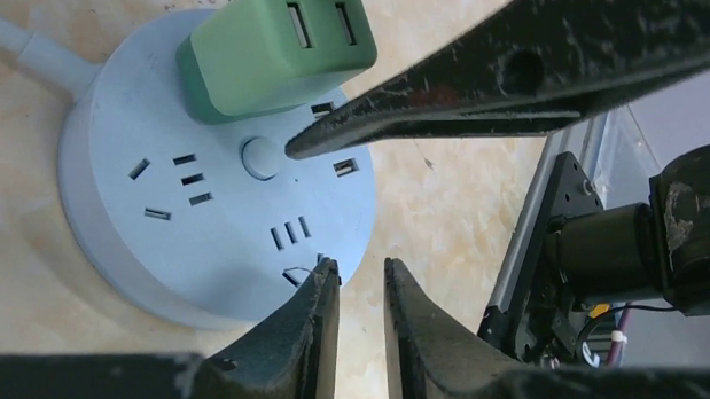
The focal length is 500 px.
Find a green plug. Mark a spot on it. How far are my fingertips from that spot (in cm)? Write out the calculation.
Where the fingertips would meet: at (360, 269), depth ≈ 14.9 cm
Green plug: at (282, 45), depth ≈ 12.2 cm
Forward = object depth − fingertip depth = 12.2 − 14.9 = -2.7 cm
Right of the fingertips ≈ -1.9 cm
Down from the fingertips ≈ -5.9 cm
Straight-line distance = √(forward² + right² + down²) = √((-2.7)² + (-1.9)² + (-5.9)²) = 6.8 cm
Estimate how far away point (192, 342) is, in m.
0.166
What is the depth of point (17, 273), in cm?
13.7
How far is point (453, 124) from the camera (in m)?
0.139
